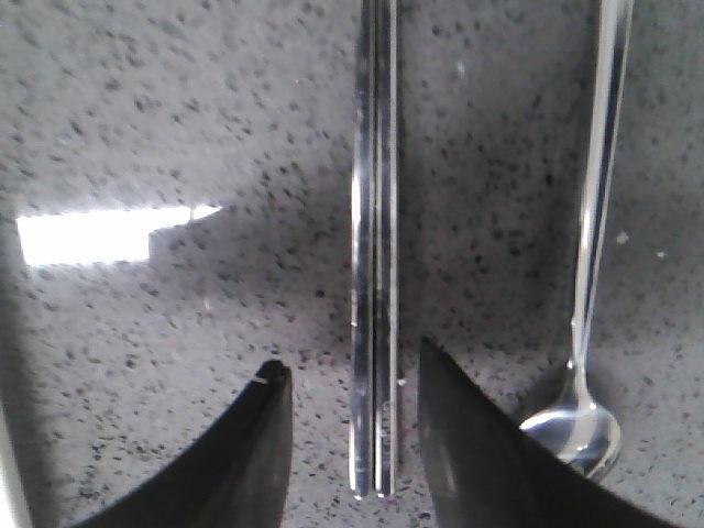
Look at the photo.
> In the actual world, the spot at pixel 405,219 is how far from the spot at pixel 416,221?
roughly 0.003 metres
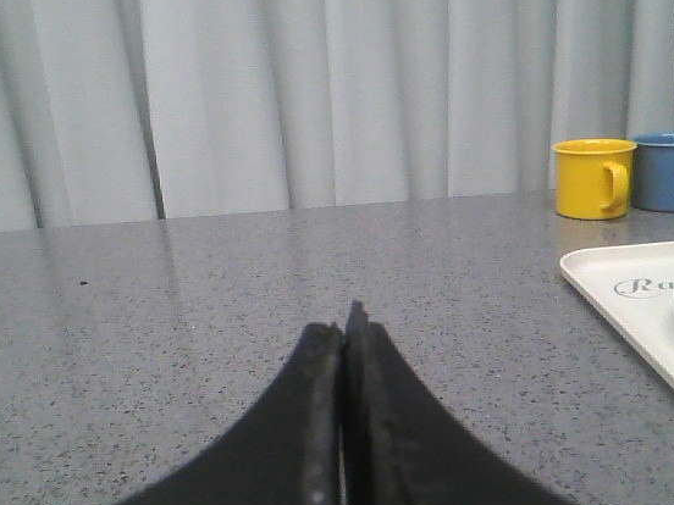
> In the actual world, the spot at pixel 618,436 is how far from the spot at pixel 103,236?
roughly 0.582 metres
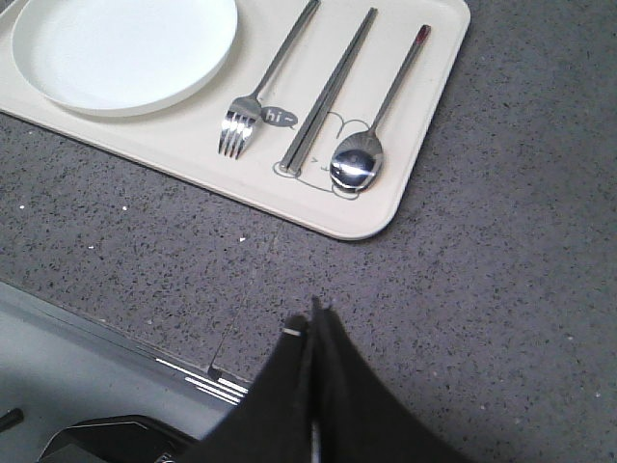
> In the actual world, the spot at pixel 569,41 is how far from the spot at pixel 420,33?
roughly 0.128 metres
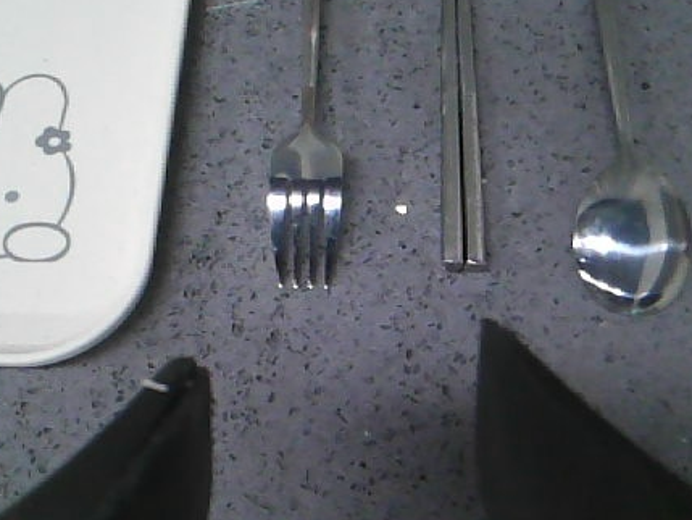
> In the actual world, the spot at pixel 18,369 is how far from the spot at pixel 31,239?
roughly 0.041 metres
